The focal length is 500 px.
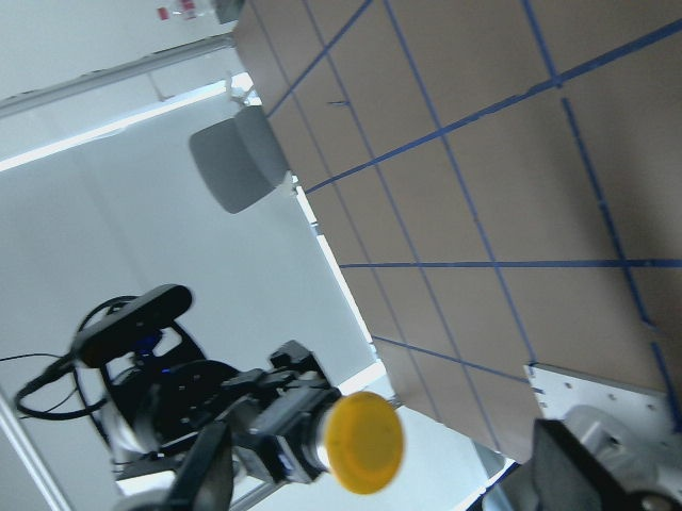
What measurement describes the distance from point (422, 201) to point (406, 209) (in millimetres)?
67

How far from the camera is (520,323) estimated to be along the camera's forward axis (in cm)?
85.5

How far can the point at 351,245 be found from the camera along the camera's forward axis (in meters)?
1.340

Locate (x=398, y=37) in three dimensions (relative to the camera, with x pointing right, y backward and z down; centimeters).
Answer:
(8.7, -79.2, -34.9)

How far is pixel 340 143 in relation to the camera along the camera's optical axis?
3.690 ft

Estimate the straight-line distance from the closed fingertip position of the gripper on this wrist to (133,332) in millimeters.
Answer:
287

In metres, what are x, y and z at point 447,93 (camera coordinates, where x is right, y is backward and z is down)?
(0.157, -0.753, -0.247)

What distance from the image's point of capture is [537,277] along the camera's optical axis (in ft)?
2.521

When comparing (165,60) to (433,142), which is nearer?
(433,142)

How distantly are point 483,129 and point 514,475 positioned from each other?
1.669 ft

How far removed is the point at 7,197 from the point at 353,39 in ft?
6.820

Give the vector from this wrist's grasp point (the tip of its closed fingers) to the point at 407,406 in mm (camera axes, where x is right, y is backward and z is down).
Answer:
(188, -1384, 412)

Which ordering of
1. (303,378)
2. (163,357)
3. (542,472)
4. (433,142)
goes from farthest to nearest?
(433,142) > (163,357) > (303,378) > (542,472)

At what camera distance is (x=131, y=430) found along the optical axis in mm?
389

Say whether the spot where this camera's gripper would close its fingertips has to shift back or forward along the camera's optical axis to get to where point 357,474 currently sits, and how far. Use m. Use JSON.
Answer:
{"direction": "forward", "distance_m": 0.098}

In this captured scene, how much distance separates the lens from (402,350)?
1371mm

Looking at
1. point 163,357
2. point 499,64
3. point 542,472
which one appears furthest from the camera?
point 499,64

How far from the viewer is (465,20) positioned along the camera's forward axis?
659 millimetres

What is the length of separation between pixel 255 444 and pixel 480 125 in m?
0.584

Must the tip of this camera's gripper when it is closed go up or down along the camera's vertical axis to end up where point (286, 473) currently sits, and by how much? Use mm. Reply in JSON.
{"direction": "down", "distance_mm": 71}

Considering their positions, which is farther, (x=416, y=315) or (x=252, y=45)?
(x=252, y=45)

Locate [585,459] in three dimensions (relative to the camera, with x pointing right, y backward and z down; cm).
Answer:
(5.9, -12.0, 5.0)

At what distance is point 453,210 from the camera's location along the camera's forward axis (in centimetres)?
87.6

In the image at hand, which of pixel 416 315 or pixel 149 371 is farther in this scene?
pixel 416 315

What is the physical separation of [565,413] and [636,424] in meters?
0.144

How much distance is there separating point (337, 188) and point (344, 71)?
0.338m

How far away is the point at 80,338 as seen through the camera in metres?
0.392
